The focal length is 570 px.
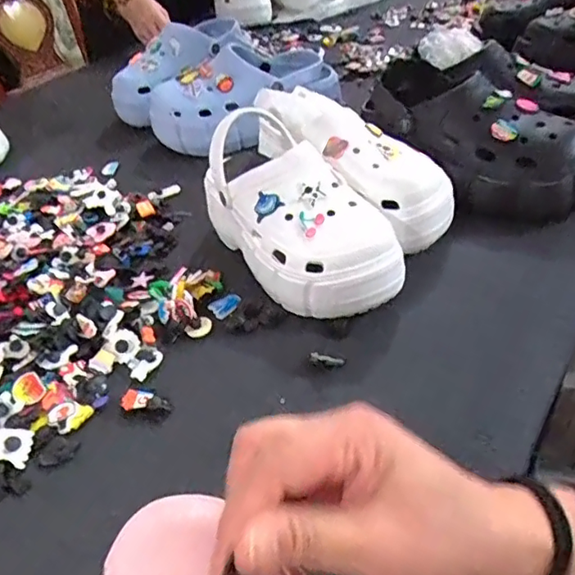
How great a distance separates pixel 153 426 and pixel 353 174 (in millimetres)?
285

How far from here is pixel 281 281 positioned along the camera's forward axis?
49.6 centimetres

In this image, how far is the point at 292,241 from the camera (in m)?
0.487

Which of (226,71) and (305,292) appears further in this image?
(226,71)

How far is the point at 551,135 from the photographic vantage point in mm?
557

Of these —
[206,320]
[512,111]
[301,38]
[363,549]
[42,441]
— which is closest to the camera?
[363,549]

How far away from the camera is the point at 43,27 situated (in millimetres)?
1806

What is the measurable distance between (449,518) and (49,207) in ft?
2.045

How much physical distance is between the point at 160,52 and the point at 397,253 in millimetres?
545

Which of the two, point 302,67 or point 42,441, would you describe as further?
point 302,67

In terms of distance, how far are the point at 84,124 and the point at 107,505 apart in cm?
67.3

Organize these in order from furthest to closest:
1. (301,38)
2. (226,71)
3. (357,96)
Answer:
(301,38) → (357,96) → (226,71)

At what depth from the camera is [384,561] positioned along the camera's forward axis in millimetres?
216

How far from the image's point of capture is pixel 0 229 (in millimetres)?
663

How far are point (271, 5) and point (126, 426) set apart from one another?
3.257ft

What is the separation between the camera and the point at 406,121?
2.011ft

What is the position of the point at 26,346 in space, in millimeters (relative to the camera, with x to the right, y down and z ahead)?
(-225, 51, 491)

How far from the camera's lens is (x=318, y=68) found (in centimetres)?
76.0

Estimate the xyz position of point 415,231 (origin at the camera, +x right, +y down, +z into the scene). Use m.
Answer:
(0.120, -0.052, 0.533)

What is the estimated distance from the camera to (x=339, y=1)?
1.196m

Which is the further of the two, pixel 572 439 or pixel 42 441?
pixel 572 439

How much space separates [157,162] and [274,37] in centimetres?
49.8

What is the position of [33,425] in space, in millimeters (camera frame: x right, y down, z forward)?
(-199, 108, 448)
